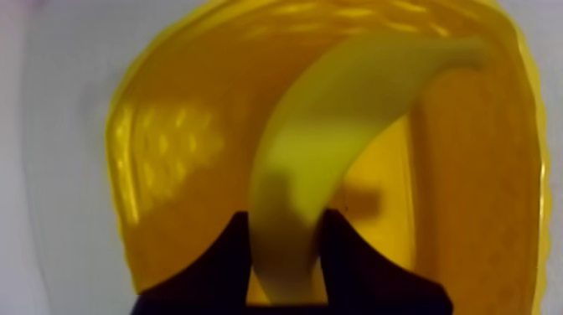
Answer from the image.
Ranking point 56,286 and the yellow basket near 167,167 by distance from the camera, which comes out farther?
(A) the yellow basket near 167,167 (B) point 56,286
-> B
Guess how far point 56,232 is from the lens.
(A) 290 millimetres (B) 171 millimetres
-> A
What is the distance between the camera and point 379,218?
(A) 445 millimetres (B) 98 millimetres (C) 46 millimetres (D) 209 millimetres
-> D
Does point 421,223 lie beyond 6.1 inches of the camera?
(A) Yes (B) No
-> A
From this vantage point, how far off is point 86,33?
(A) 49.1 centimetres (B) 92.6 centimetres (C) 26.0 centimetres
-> C
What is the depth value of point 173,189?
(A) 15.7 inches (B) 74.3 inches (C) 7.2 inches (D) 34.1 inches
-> C
